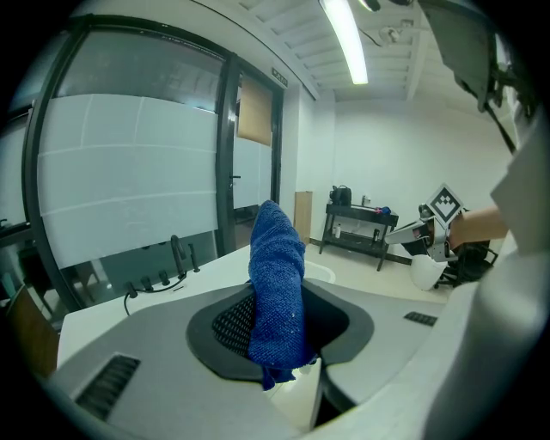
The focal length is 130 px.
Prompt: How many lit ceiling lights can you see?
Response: One.

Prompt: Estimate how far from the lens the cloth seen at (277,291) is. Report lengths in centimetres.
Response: ~8 cm

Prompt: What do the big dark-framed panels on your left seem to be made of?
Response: Partly frosted glass.

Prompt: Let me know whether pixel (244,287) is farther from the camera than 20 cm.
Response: no

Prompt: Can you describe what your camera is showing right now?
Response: You could call it a bright indoor room seen through a fisheye lens, with a blue piece of fabric held upright in the gripper in front of me. On the left are dark-framed glass panels and a door, and a white table with black cables runs below them. In the background there is a black cart against a white wall, and on the right a black-and-white square marker is attached to some equipment near what looks like an arm.

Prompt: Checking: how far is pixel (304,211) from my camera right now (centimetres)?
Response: ~193 cm

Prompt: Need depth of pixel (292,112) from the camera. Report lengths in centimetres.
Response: ~142 cm

